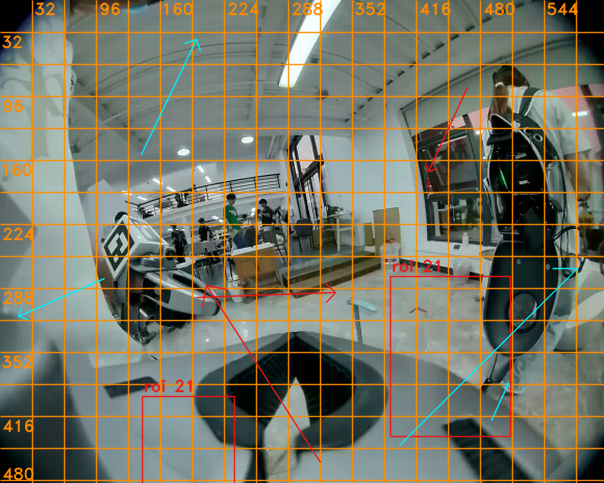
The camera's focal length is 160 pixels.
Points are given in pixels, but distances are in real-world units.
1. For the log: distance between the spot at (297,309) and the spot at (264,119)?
It's about 3.1 m.
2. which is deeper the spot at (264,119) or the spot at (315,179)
The spot at (315,179), it's more distant.
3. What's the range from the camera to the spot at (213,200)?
Its depth is about 6.5 m.
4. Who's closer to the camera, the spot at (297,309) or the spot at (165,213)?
The spot at (297,309), I think.
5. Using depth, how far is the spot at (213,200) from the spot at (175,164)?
roughly 2.4 m
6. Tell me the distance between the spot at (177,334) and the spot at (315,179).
About 5.6 m apart.
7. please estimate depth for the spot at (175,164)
It's roughly 5.6 m from the lens.
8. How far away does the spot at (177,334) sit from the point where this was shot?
I'd say 1.4 m.
